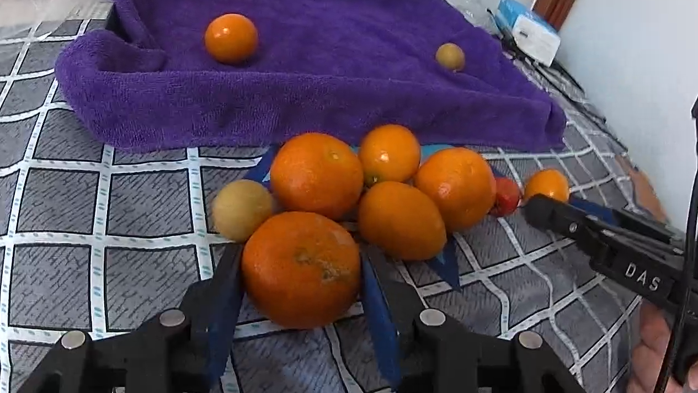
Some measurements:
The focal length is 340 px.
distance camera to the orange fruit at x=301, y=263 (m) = 0.100
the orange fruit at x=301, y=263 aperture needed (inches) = 1.5
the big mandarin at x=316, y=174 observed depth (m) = 0.131
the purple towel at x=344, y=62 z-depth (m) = 0.233
